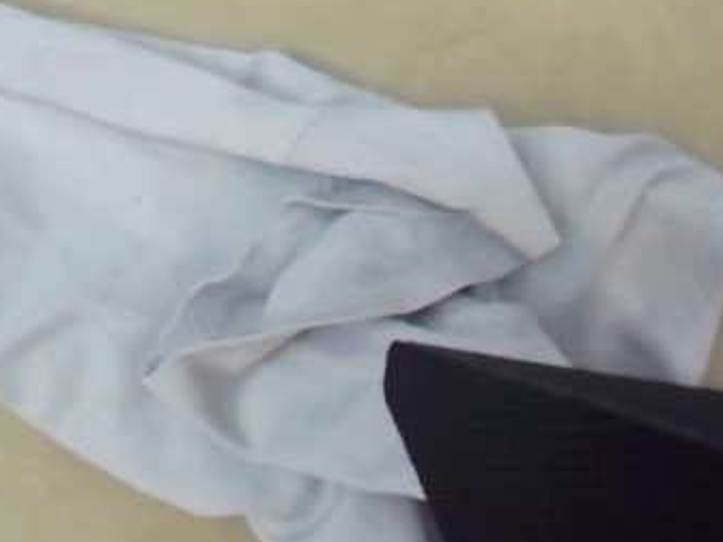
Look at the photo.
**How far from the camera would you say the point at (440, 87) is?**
11.3 inches

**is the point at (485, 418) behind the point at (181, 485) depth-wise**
No

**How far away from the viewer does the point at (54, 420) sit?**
9.7 inches

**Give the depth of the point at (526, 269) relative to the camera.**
9.8 inches

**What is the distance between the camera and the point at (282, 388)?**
9.5 inches

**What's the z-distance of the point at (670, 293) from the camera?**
9.8 inches

